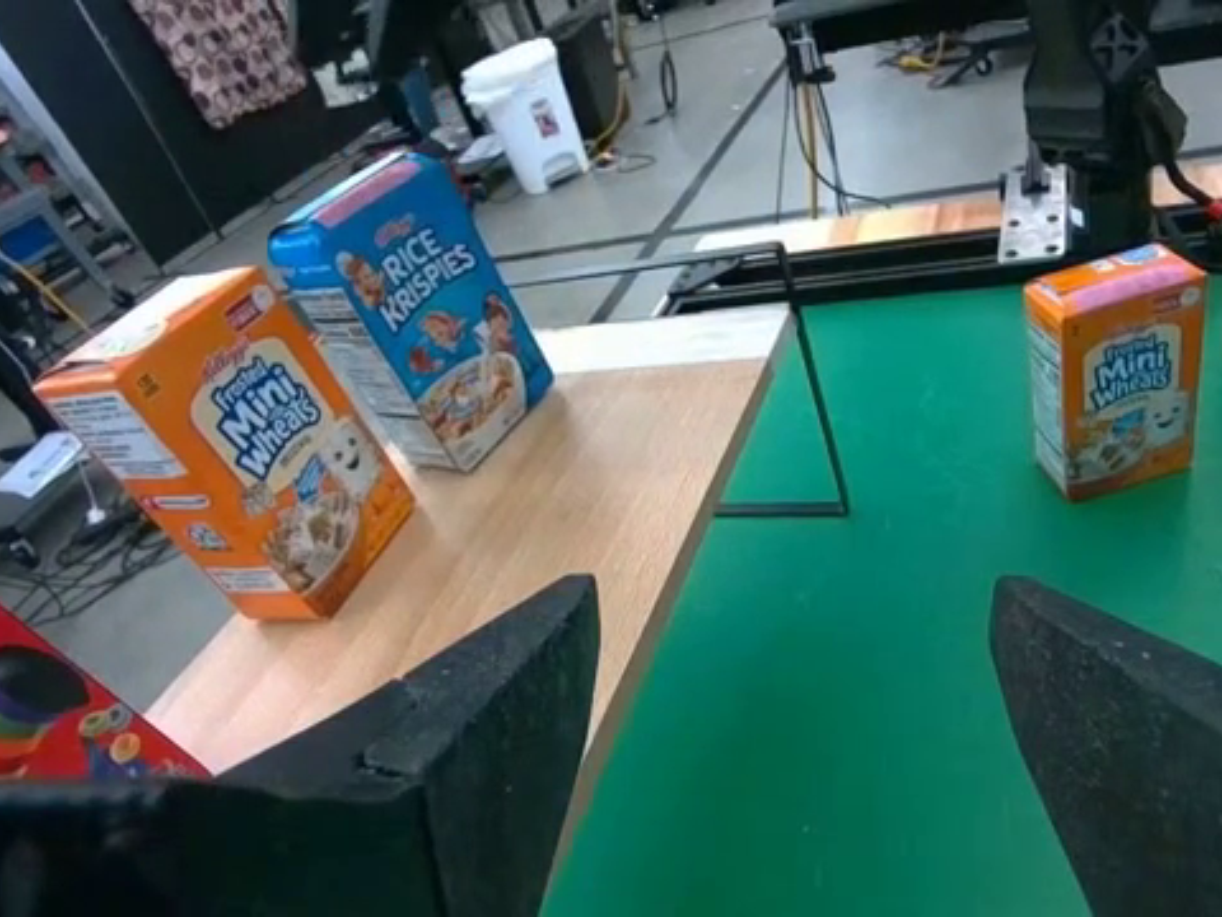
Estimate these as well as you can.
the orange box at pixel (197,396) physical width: 81 mm
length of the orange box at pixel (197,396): 126 mm
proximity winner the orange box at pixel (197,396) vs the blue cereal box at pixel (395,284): the orange box
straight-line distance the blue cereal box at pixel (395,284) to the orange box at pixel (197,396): 99 mm
